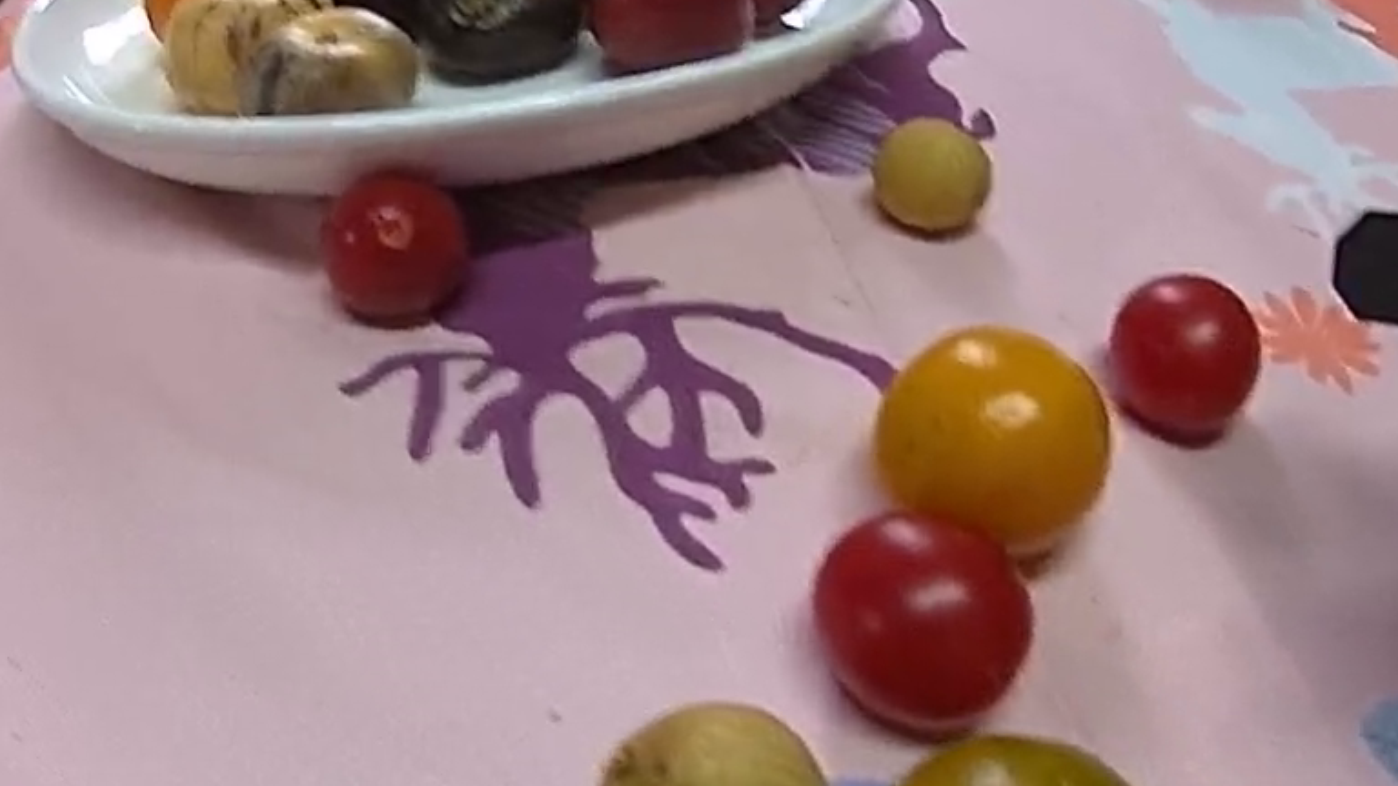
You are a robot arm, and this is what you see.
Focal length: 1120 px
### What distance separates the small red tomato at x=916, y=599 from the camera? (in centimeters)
14.9

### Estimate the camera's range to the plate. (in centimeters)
24.7

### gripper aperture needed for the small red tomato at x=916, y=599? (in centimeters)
3.1

